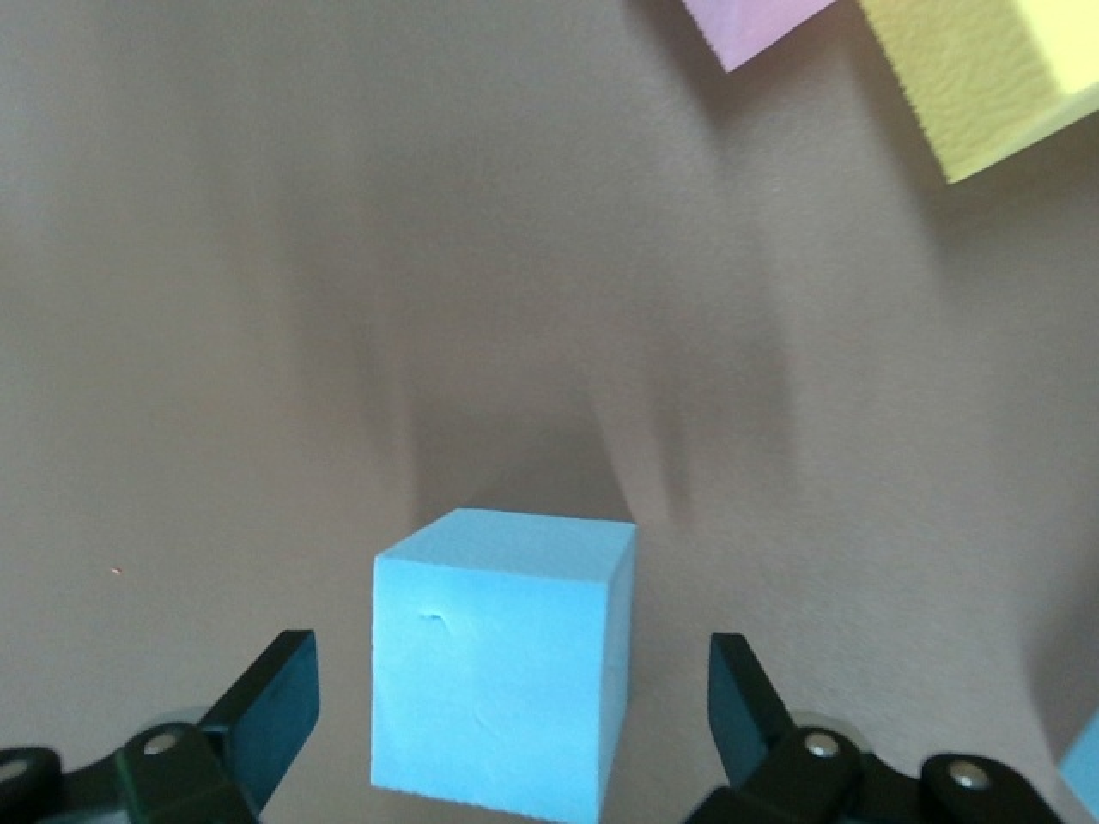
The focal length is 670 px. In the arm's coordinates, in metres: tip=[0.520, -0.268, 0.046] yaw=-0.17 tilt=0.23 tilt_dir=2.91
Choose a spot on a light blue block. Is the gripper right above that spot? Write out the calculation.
Light blue block: pixel (498, 673)
Spot straight below the gripper: (513, 670)
Offset right in the image ≈ -0.002 m
Offset up in the image ≈ 0.002 m
Image right, in the arm's axes = (cos(yaw), sin(yaw)) = (cos(-0.17), sin(-0.17)) = (0.986, -0.169)
Image up, in the arm's axes = (-sin(yaw), cos(yaw)) = (0.169, 0.986)
Move = offset right · image right + offset up · image up = -0.002 · (0.986, -0.169) + 0.002 · (0.169, 0.986) = (-0.002, 0.002) m
Target = tip + move = (0.520, -0.268) + (-0.002, 0.002) = (0.518, -0.266) m
Length of the move = √((-0.002)² + 0.002²) = 0.003 m
Lined up (within 0.02 m)? 0.003 < 0.02, so yes
